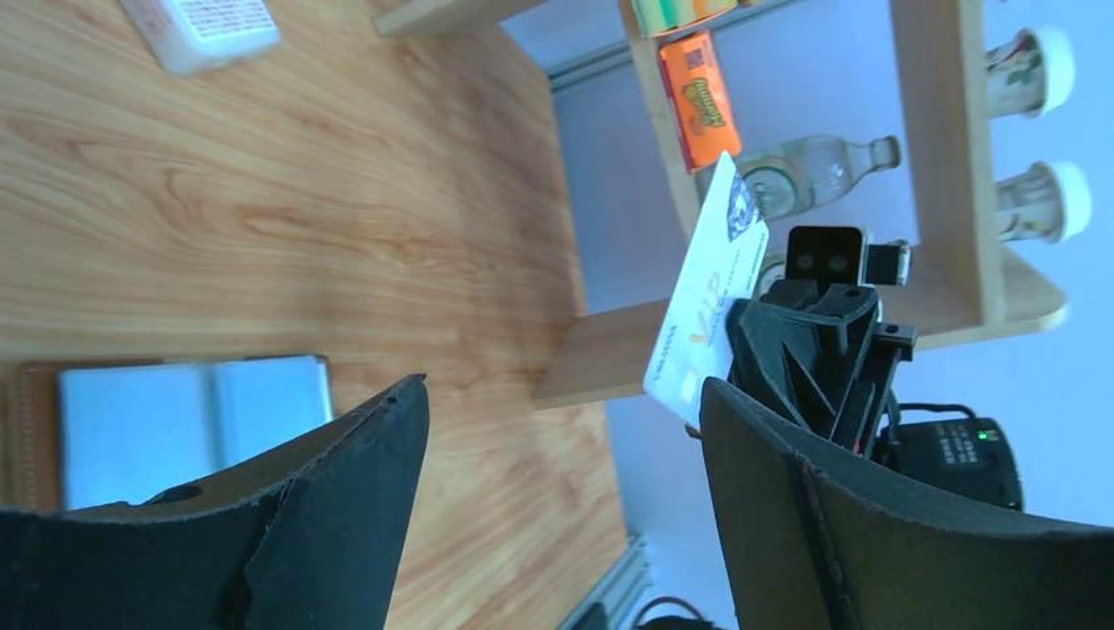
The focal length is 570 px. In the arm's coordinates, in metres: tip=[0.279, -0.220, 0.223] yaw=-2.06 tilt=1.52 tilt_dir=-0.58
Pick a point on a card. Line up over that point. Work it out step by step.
Card: pixel (721, 268)
Spot straight below the gripper: (107, 482)
Offset right in the image ≈ 0.040 m
Offset up in the image ≈ 0.053 m
Image right, in the arm's axes = (cos(yaw), sin(yaw)) = (cos(-2.06), sin(-2.06)) = (-0.470, -0.883)
Image up, in the arm's axes = (-sin(yaw), cos(yaw)) = (0.883, -0.470)
Move = offset right * image right + offset up * image up = 0.040 * (-0.470, -0.883) + 0.053 * (0.883, -0.470) = (0.028, -0.060) m
New position = tip + move = (0.279, -0.220) + (0.028, -0.060) = (0.307, -0.280) m
Length of the move = sqrt(0.028^2 + (-0.060)^2) = 0.066 m
Lined up before the move (within 0.02 m)? 0.066 >= 0.02, so no
